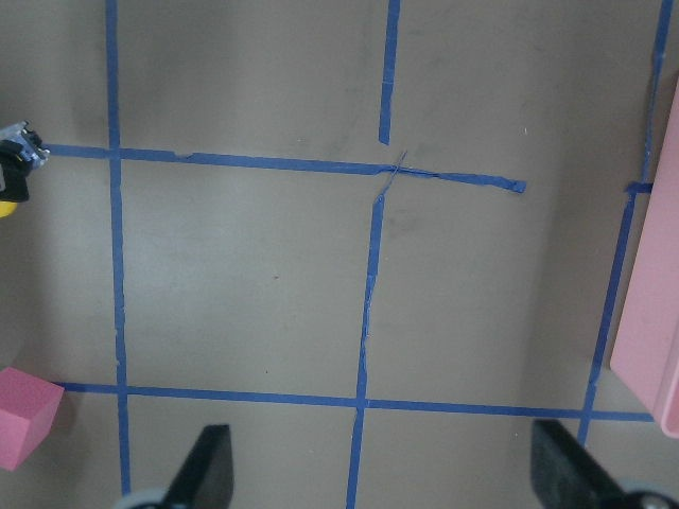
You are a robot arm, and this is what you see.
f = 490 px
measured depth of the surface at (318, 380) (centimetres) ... 49.8
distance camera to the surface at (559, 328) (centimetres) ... 48.7
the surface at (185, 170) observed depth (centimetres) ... 44.8
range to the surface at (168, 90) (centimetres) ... 43.3
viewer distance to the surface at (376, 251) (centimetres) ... 46.8
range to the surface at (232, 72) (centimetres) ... 42.9
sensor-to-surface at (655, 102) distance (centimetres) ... 43.8
